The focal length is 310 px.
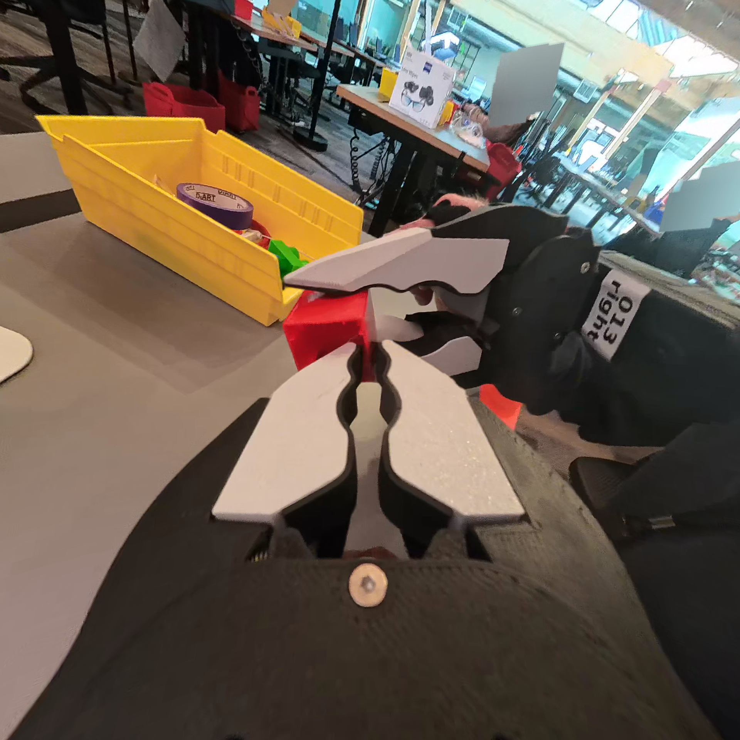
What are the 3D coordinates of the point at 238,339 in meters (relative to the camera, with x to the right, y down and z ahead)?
(-0.146, -0.034, 0.345)

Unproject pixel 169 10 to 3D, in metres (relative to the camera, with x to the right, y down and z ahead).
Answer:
(-1.486, -2.661, 2.296)

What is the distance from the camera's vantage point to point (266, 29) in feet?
7.932

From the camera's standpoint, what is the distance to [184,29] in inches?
93.12

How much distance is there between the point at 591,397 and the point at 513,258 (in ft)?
0.862

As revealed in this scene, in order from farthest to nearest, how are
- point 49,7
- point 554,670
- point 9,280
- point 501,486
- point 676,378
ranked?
1. point 49,7
2. point 9,280
3. point 676,378
4. point 501,486
5. point 554,670

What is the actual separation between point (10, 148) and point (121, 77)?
11.287ft

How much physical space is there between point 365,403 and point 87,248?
0.362 m

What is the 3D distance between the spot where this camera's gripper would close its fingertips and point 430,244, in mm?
51

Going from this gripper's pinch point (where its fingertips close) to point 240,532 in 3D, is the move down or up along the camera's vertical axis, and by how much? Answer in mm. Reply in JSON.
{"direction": "down", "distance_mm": 42}

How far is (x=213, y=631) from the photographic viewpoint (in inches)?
1.74

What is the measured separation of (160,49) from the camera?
2453mm

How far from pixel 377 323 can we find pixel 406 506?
0.463 ft

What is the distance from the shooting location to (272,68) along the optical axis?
3.166 metres

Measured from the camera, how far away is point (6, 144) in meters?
0.420

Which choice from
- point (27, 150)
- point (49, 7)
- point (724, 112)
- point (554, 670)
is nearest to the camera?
point (554, 670)

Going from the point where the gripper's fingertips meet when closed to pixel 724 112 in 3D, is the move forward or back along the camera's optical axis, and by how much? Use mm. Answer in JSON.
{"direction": "forward", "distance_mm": 4349}

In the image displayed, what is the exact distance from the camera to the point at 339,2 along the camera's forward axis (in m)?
2.620

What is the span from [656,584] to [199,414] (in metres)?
0.371

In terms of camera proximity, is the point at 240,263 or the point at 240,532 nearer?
the point at 240,532

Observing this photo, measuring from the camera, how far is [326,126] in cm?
409.5

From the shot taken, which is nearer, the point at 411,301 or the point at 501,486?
the point at 501,486

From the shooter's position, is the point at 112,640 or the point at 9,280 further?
the point at 9,280

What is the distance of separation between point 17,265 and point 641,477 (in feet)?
2.040

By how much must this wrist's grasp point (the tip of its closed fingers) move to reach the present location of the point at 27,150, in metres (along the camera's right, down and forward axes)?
(-0.471, -0.291, 0.285)

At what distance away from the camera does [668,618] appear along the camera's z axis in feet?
0.652

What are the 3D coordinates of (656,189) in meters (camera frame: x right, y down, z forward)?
(3.455, -2.180, 3.749)
